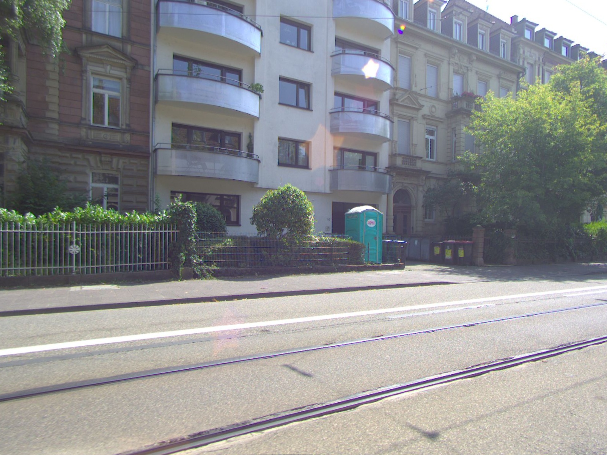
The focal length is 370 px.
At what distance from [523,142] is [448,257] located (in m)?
6.82

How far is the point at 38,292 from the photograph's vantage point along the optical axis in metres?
7.40

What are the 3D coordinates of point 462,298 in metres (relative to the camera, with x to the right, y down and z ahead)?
(3.58, 1.54, 8.53)

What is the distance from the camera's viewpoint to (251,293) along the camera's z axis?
869cm

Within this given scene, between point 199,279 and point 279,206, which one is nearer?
point 199,279

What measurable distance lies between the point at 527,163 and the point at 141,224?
17549 mm

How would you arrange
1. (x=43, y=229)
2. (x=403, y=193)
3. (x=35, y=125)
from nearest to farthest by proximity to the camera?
(x=43, y=229) < (x=35, y=125) < (x=403, y=193)

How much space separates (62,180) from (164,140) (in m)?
4.29

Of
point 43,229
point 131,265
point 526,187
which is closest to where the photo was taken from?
point 43,229

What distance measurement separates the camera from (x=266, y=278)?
34.0ft

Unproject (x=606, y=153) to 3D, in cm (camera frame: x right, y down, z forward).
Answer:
(1542, -360, 1961)

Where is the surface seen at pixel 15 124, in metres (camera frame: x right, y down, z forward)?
(-9.08, -3.14, 11.51)

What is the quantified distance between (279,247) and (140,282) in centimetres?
500

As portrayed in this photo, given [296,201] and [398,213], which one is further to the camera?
[398,213]

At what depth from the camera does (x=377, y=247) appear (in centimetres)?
1499

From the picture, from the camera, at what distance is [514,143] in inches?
732

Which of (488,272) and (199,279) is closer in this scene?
(199,279)

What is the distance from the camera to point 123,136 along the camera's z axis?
49.0 ft

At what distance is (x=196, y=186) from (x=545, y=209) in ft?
57.9

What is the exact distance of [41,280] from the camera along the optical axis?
8.67 meters

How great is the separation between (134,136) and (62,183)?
366cm

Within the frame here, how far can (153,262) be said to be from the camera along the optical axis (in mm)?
11940

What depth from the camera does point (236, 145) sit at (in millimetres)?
20410
